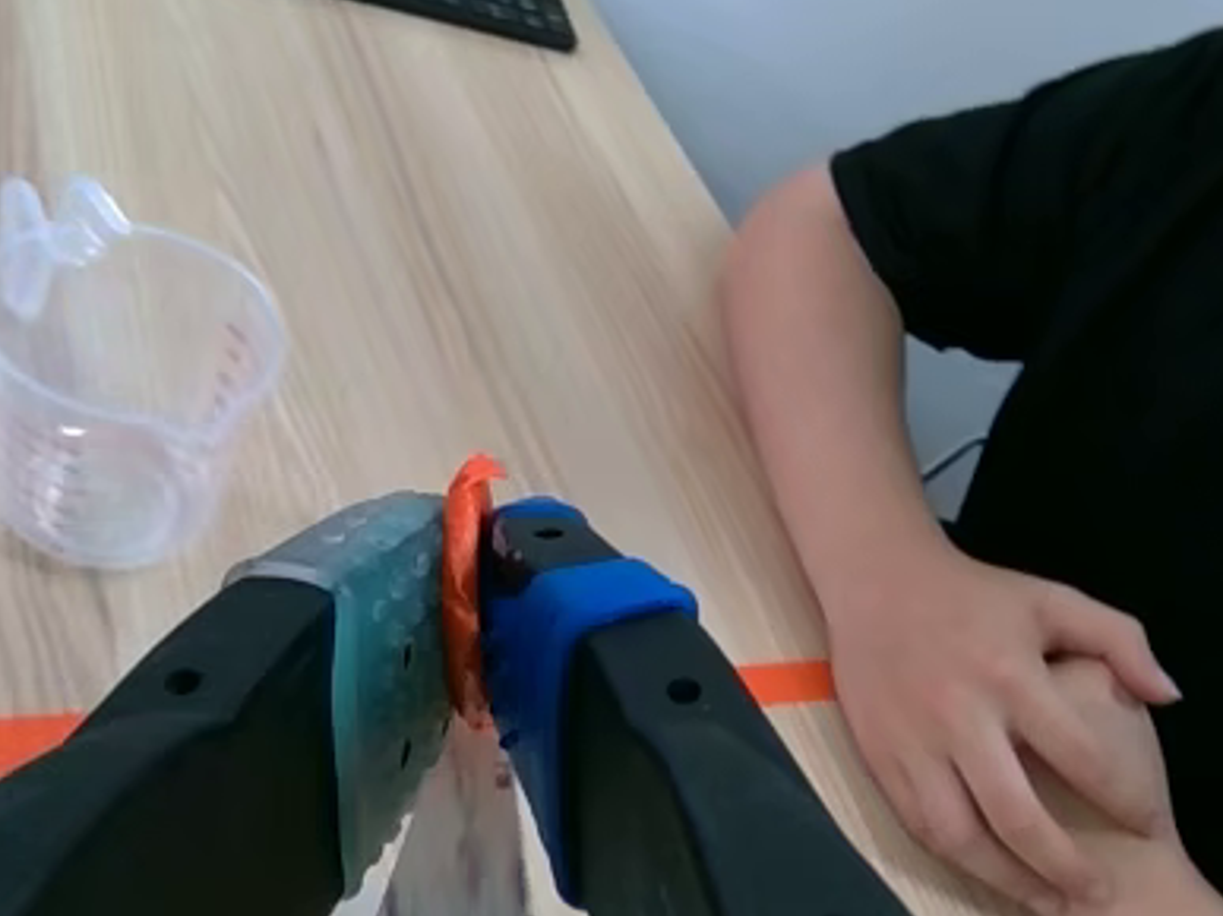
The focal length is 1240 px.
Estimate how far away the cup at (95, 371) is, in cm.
40.4
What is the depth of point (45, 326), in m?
0.417
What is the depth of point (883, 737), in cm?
48.8
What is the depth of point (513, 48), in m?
0.797
